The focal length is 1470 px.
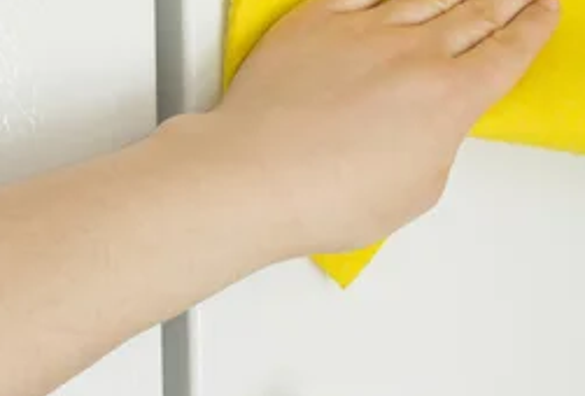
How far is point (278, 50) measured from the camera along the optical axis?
509 millimetres

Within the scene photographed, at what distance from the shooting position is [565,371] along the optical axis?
600mm

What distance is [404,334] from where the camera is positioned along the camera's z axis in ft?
1.84

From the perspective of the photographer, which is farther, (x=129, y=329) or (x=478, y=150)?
(x=478, y=150)

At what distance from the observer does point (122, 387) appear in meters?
0.51

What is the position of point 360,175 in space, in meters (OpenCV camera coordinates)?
(0.02, -0.01, 0.50)

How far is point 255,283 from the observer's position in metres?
0.53

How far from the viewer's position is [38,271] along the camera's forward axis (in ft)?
1.42

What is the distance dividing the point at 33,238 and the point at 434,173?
154 mm

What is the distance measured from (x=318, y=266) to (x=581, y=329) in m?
0.13

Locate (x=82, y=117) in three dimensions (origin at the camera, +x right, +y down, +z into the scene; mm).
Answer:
(-71, -27, 496)

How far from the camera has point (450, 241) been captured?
0.57 metres

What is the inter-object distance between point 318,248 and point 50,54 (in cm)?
11

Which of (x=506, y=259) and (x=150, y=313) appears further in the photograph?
(x=506, y=259)

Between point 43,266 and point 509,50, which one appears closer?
point 43,266

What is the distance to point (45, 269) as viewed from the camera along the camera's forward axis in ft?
1.42

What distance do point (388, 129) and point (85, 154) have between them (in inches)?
4.1

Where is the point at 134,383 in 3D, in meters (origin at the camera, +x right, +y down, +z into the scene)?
(-0.05, 0.06, 0.51)

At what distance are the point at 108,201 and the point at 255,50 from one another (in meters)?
0.09

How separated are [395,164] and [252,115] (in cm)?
5

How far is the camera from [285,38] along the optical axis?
20.2 inches
